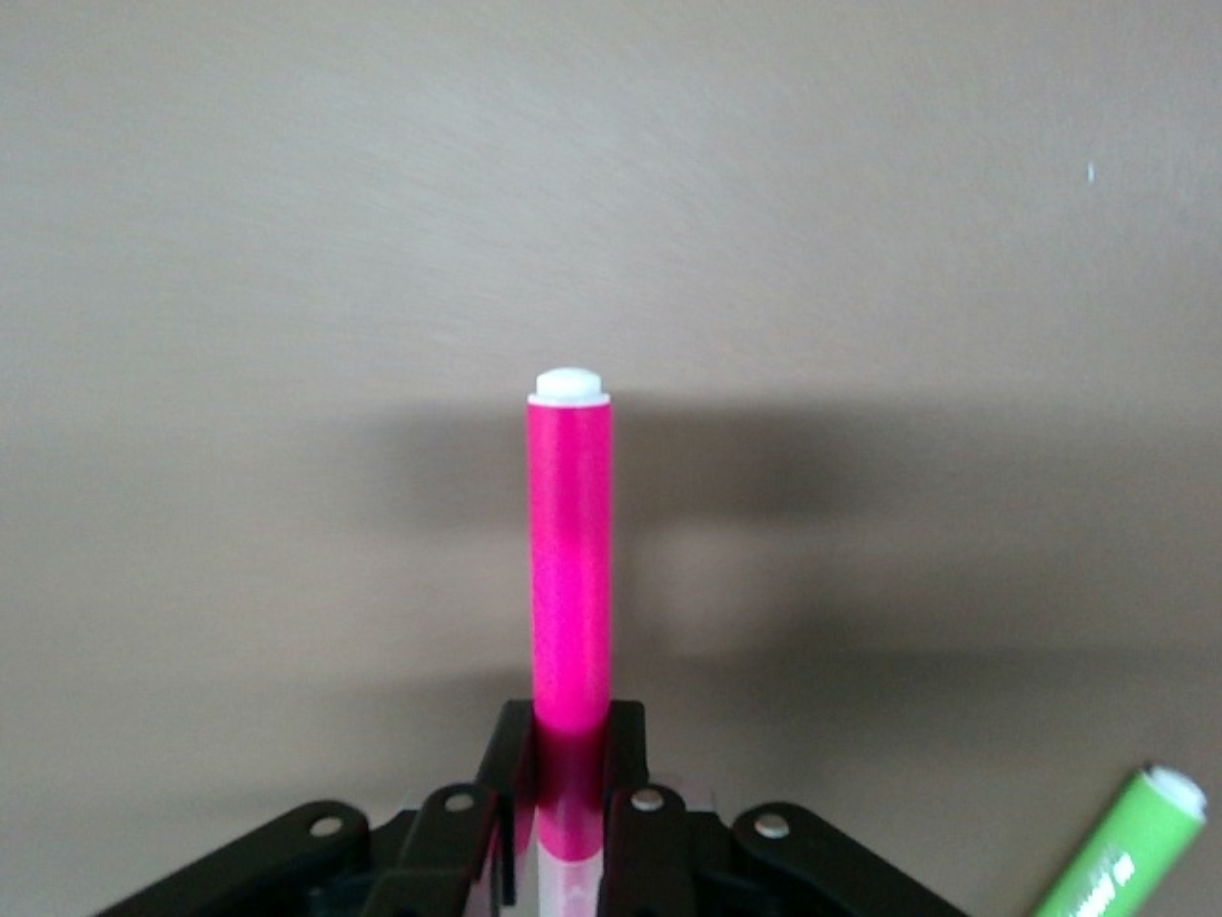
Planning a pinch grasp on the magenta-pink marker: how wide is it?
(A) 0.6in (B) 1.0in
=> (A)
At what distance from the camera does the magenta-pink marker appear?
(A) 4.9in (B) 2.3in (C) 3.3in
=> (A)
